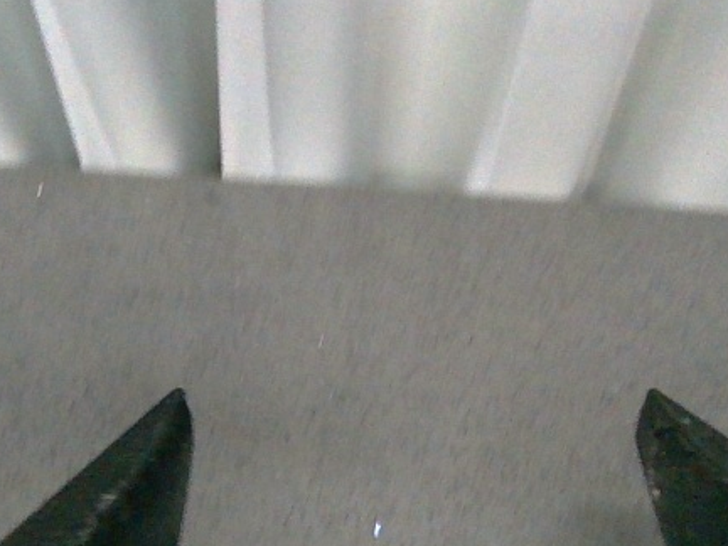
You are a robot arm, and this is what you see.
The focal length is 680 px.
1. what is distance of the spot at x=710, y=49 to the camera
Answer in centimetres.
It's roughly 43.9 cm from the lens.
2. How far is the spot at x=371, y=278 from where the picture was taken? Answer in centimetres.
Close to 50.0 cm.
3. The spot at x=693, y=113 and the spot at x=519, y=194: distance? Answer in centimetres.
I get 13.6 cm.
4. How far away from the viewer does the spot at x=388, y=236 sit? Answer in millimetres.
I'd say 530 mm.
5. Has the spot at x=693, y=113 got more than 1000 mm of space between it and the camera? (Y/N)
N
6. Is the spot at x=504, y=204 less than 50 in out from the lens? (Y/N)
Y
